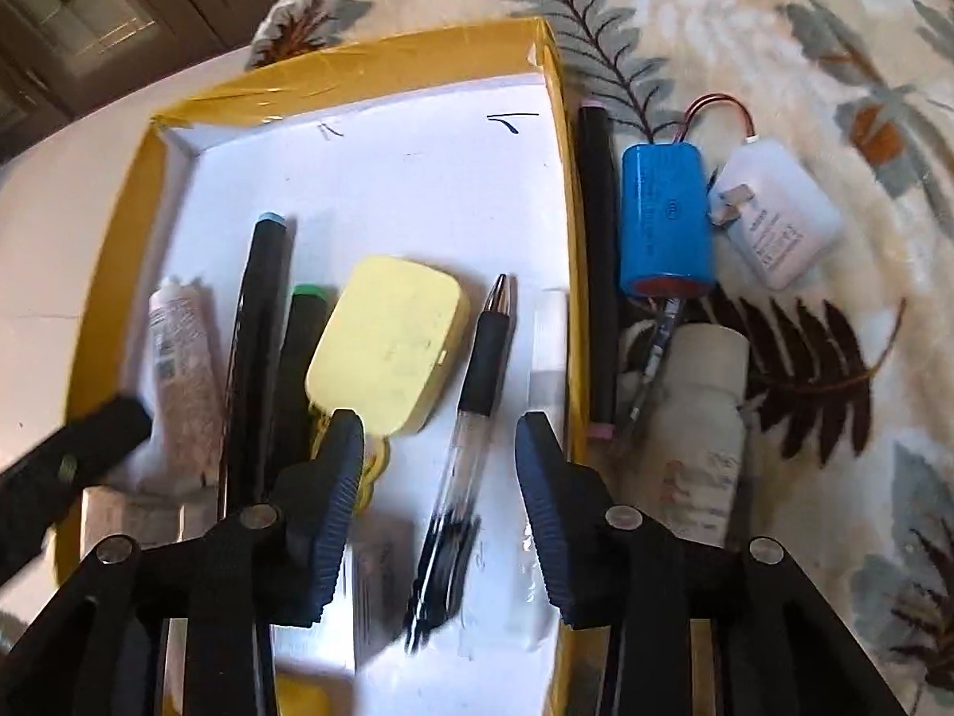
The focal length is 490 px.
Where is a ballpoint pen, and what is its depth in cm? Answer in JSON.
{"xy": [467, 427], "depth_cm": 16.7}
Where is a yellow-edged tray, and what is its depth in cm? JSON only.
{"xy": [124, 236], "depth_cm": 22.7}
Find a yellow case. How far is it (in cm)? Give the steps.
Location: (391, 344)
Endpoints: (330, 317), (453, 374)
Size in the image = √((453 - 330)² + (374 - 317)²) = 136 px
Actual size ≈ 5.0 cm
Depth = focal length × actual size / size in the image = 490 × 5.0 / 136 = 18.0 cm
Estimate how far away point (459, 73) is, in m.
0.212
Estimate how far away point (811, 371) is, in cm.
14.5
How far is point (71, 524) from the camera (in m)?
0.172
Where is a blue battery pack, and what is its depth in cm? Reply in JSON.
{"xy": [666, 220], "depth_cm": 16.5}
